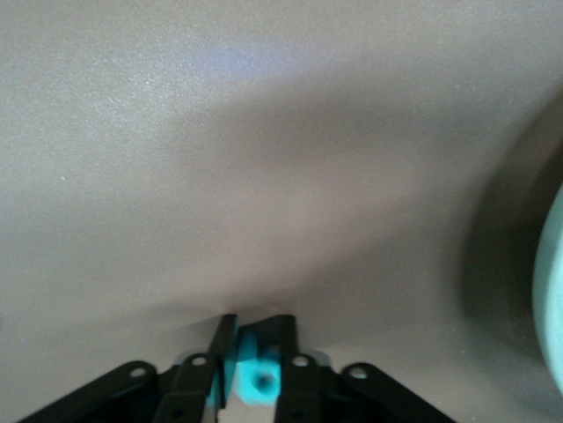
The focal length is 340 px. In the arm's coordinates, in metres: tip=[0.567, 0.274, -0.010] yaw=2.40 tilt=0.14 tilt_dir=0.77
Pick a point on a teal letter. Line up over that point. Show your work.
Teal letter: at (254, 374)
Where the gripper would land: (261, 337)
Gap right in the picture ≈ -0.002 m
Gap up in the picture ≈ -0.003 m
Picture right, in the arm's axes = (cos(yaw), sin(yaw)) = (cos(2.40), sin(2.40)) = (-0.737, 0.675)
Picture up, in the arm's axes = (-sin(yaw), cos(yaw)) = (-0.675, -0.737)
Move = gap right × picture right + gap up × picture up = -0.002 × (-0.737, 0.675) + (-0.003) × (-0.675, -0.737) = (0.003, 0.001) m
Target = tip + move = (0.567, 0.274) + (0.003, 0.001) = (0.570, 0.275) m
Length of the move = √(0.003² + 0.001²) = 0.003 m
Lined up already (within 0.02 m)? 0.003 < 0.02, so yes
